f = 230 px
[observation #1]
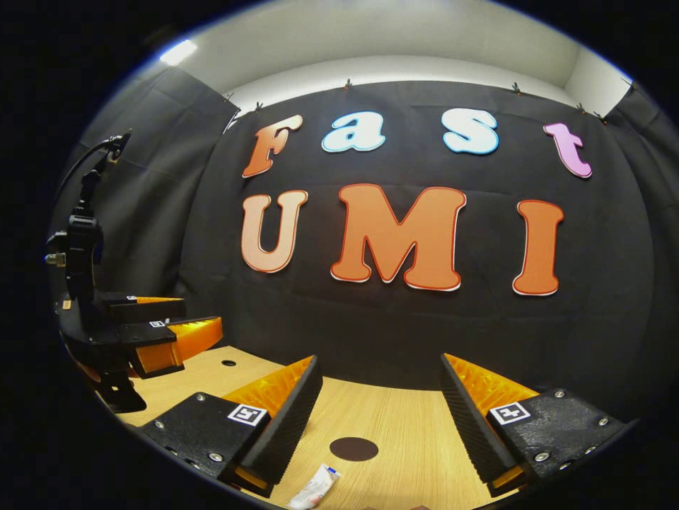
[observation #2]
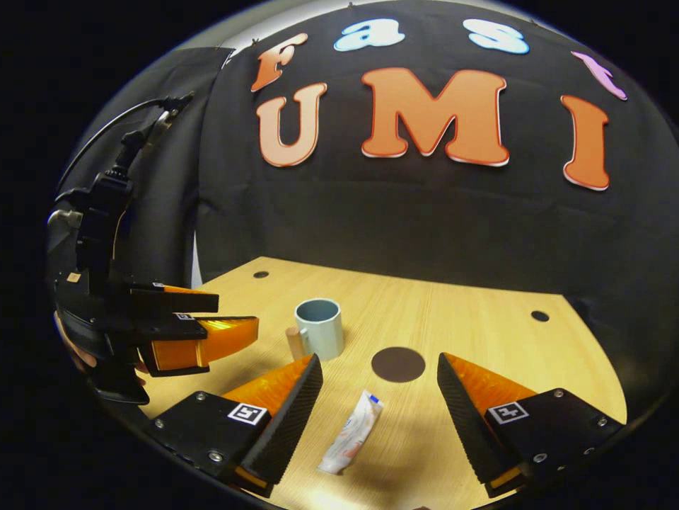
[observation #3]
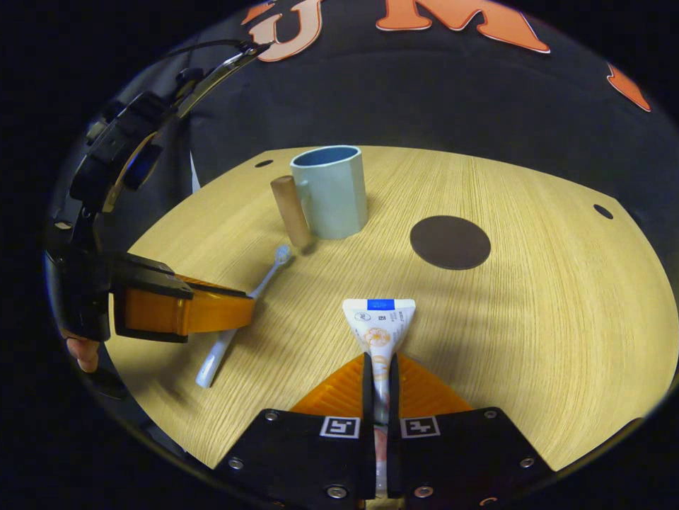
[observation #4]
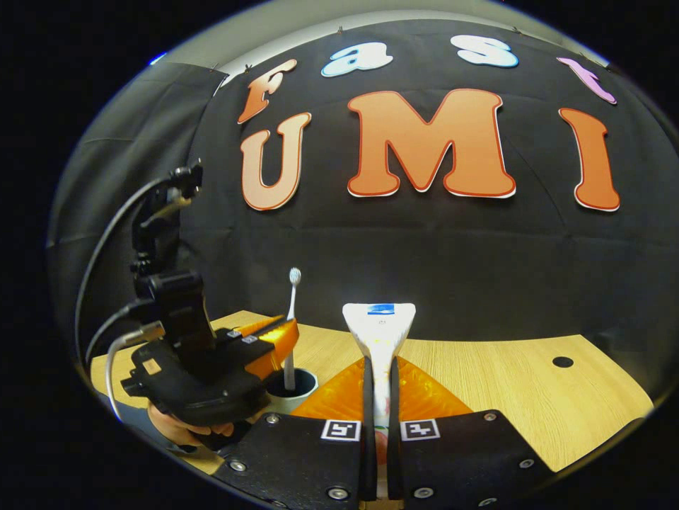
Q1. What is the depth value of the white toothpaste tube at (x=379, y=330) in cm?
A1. 14.6 cm

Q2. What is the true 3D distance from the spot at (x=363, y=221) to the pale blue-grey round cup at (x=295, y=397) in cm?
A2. 40.6 cm

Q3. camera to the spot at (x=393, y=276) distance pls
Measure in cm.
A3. 49.1 cm

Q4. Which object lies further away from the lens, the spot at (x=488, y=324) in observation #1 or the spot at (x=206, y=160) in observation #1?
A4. the spot at (x=206, y=160) in observation #1

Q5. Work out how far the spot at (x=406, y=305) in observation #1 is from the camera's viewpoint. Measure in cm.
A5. 55.8 cm

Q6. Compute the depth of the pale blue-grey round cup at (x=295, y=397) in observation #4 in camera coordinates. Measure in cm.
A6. 20.9 cm

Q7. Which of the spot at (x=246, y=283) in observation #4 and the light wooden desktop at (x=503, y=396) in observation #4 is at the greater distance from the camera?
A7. the spot at (x=246, y=283) in observation #4

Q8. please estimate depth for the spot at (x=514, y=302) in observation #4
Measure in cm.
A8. 37.1 cm

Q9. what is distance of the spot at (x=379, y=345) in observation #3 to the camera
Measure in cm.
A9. 12.9 cm

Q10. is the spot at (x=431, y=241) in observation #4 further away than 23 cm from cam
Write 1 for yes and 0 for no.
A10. 1

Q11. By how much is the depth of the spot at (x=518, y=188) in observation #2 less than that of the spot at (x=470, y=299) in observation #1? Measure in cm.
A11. 11.8 cm

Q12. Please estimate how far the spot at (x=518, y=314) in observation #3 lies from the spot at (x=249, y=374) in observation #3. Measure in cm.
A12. 24.1 cm

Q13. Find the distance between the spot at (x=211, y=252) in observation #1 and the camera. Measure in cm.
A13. 82.2 cm

